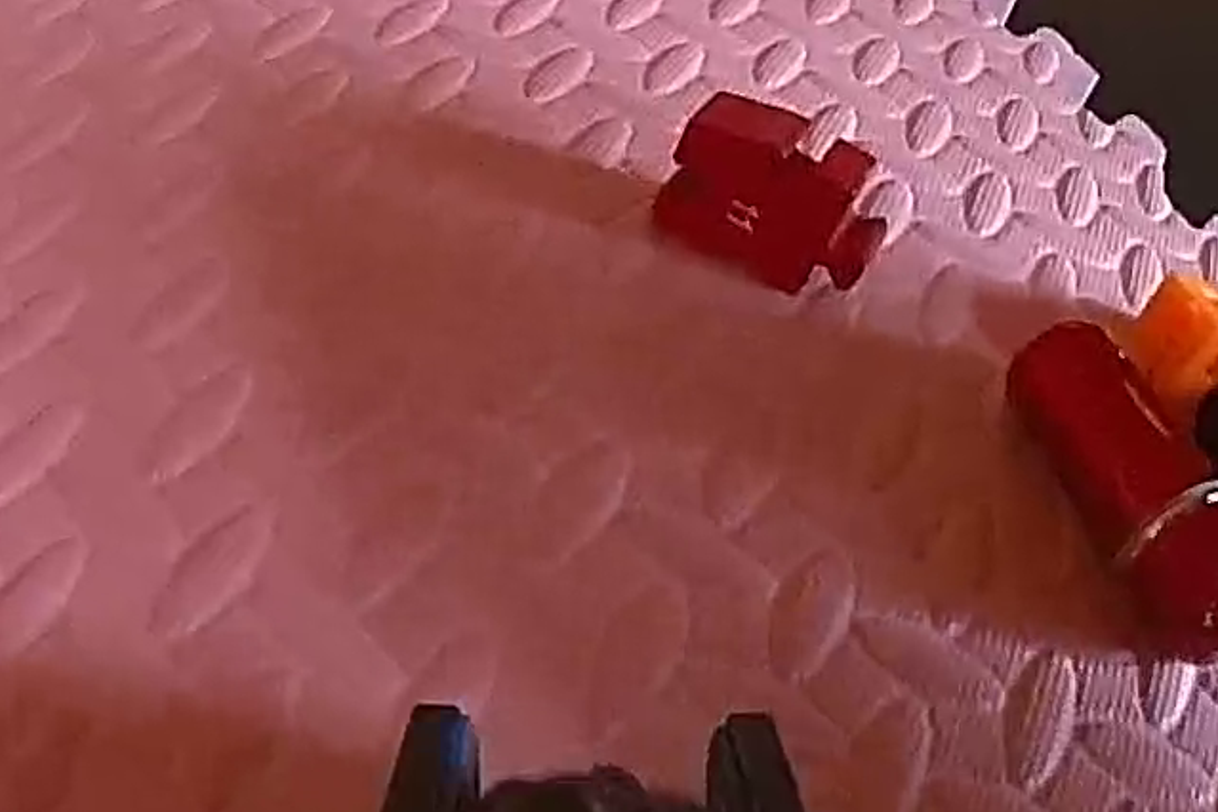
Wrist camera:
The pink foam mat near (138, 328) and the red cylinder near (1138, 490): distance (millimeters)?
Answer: 190 millimeters.
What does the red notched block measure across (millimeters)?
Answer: 47 millimeters.
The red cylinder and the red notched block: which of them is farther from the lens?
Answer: The red notched block.
